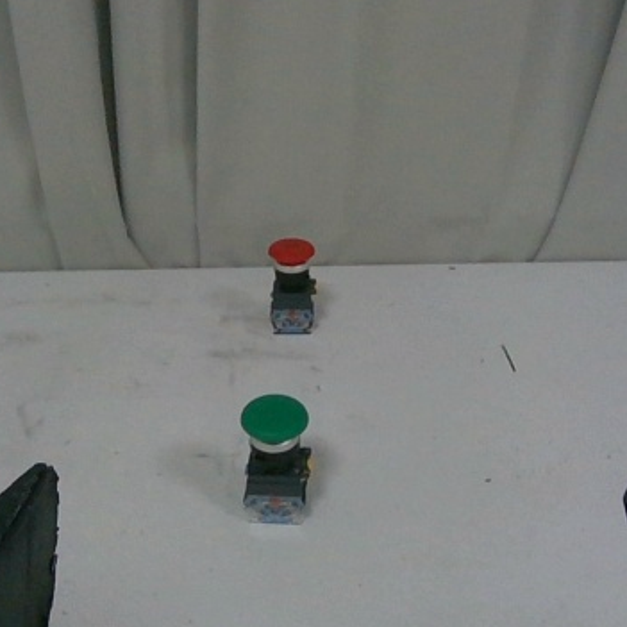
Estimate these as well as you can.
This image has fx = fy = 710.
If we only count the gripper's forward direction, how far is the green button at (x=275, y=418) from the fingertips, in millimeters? 249 mm
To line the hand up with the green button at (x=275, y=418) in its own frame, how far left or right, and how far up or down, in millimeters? 2 mm left, then 193 mm down
